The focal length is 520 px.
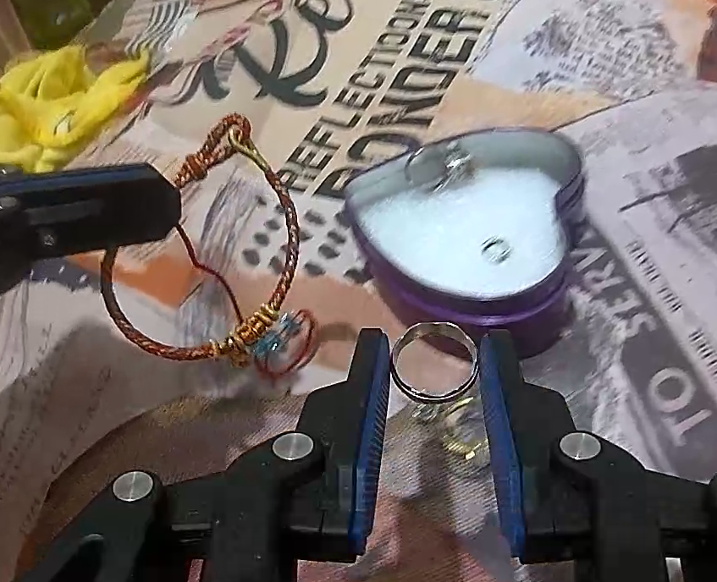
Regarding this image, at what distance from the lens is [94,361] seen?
0.19 m

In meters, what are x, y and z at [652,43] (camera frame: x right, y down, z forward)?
(0.205, -0.171, 0.296)

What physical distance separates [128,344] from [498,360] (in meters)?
0.15

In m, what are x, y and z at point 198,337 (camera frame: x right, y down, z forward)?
(-0.064, 0.020, 0.201)

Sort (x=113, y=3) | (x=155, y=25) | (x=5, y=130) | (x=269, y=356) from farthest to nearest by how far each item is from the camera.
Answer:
(x=113, y=3) > (x=155, y=25) > (x=5, y=130) > (x=269, y=356)

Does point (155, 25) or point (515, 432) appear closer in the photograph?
point (515, 432)

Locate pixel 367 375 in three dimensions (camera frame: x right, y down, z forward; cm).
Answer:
(0.2, 1.7, 10.6)

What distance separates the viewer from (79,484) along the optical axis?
0.16 metres

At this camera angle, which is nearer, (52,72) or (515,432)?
(515,432)

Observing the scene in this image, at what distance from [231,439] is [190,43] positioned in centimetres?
50.0

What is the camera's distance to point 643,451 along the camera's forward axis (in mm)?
144

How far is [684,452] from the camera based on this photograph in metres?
0.14

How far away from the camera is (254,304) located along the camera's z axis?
22.3cm

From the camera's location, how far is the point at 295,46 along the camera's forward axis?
1.122 ft

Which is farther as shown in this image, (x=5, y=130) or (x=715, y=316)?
(x=5, y=130)

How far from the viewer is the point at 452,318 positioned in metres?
0.17

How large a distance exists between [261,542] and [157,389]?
0.14 meters

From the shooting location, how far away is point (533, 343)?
0.17m

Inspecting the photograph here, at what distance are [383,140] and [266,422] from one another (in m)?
0.17

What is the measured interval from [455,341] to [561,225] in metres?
0.06

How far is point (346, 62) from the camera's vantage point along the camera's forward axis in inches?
12.96

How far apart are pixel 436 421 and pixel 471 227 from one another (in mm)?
76

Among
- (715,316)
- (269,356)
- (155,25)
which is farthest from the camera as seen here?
(155,25)
